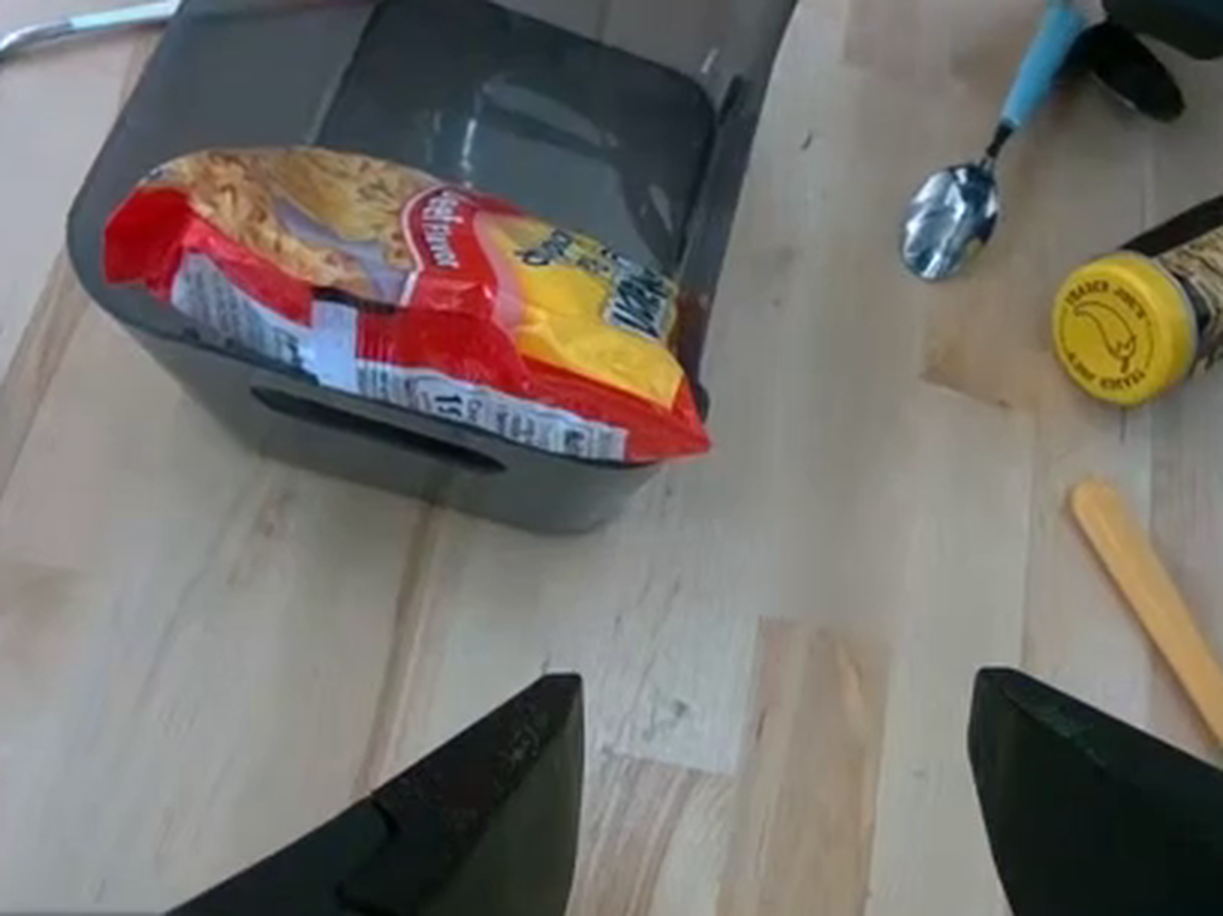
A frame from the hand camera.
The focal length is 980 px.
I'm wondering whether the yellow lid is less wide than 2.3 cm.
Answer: No.
